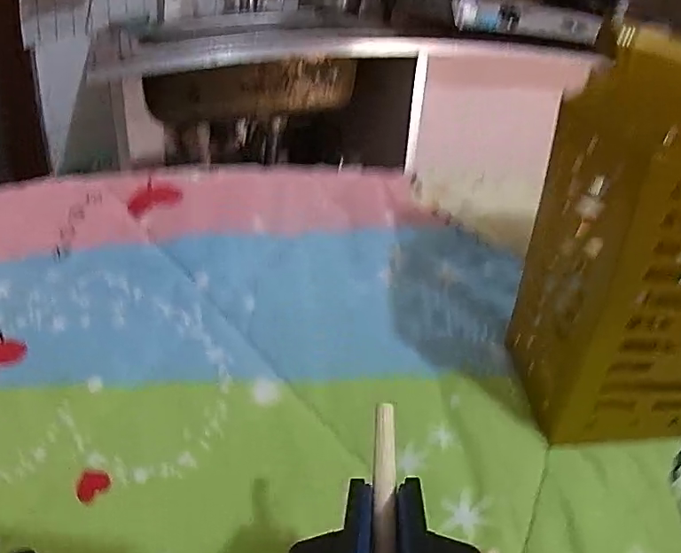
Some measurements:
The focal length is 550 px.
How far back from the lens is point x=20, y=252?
31.3 cm
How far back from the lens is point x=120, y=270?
29.5 cm
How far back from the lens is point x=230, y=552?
16.6 cm
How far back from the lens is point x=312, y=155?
145.9 cm
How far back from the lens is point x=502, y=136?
126.2 cm
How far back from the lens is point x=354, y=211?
34.7 cm
